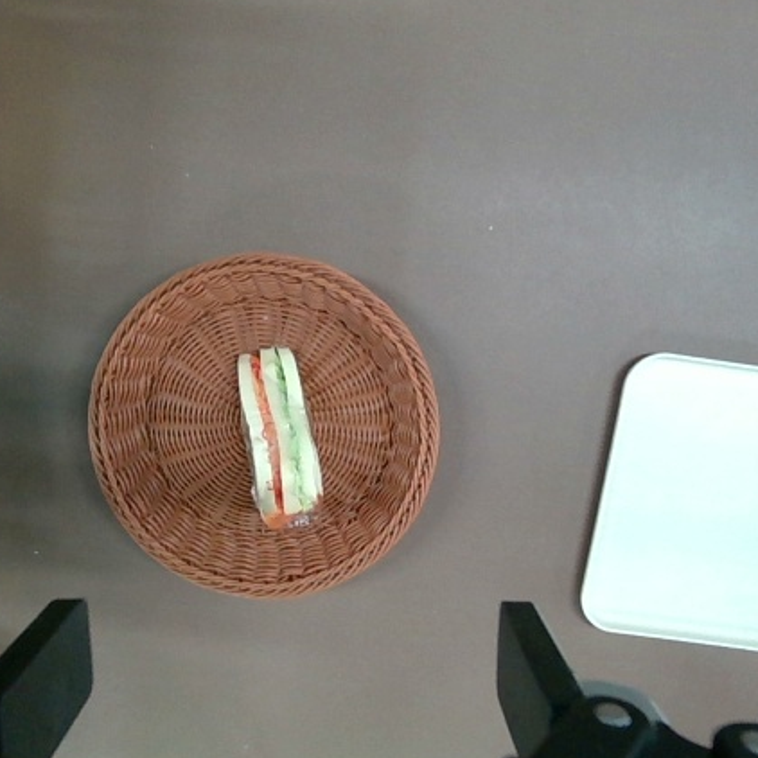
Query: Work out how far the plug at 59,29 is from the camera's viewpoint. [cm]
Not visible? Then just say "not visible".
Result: not visible
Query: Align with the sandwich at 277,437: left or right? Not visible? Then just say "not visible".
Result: Left
